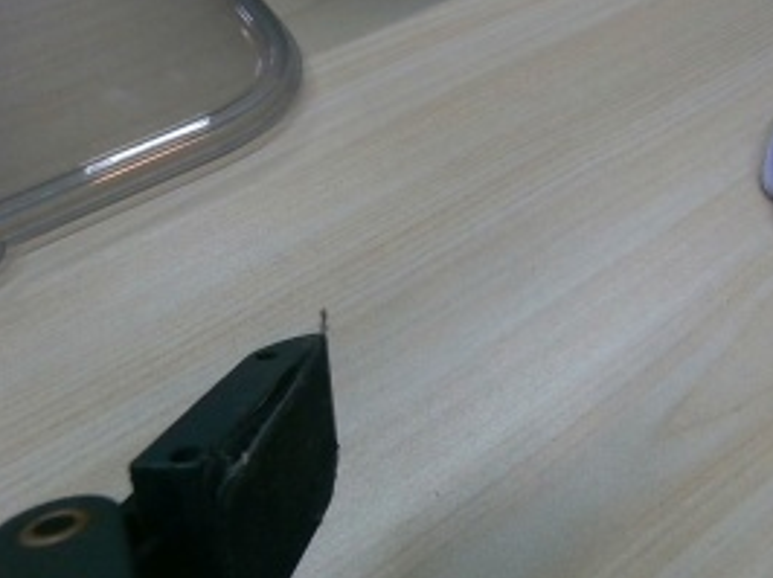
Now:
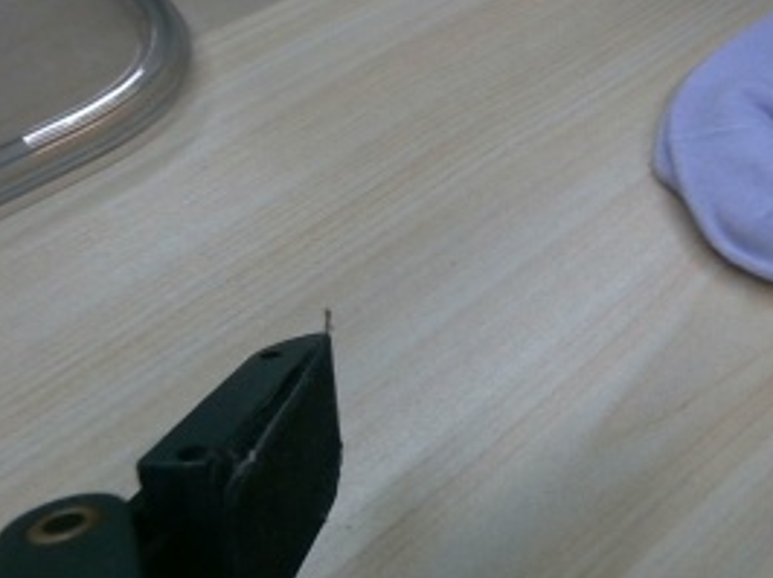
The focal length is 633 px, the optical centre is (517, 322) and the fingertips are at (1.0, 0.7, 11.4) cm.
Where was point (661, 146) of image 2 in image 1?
[770, 164]
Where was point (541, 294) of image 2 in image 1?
[618, 299]
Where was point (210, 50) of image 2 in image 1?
[319, 70]
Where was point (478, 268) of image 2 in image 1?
[557, 274]
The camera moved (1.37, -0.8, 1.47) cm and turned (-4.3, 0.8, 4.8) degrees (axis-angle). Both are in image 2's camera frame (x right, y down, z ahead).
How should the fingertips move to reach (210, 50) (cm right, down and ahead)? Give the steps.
In image 1: (319, 70)
Lens distortion: small
With the camera's turn undone = (319, 70) rotated by (4.3, -0.8, -4.8) degrees = (279, 31)
Parallax in x = 279 - 210 = 69 px
Pixels from centre = 279 - 517 = -238 px
Depth = (focal length * move right - pixels from centre * move ahead) / parallax = (633 * 1.37 - (-238) * 1.47) / 69 = (867.21 - (-349.86)) / 69 = 1217.07 / 69 = 17.6 cm
Right of the camera = (x - centre x) * depth / focal length = (210 - 517) * 17.6 / 633 = -8.5 cm
Down from the camera = (y - centre y) * depth / focal length = (50 - 322) * 17.6 / 633 = -7.6 cm
Offset = (right, down, depth) - fingertips = (-8.5, -7.6, 17.6) - (1.0, 0.7, 11.4) = (-9.5, -8.3, 6.2) cm
Between the fingers? no
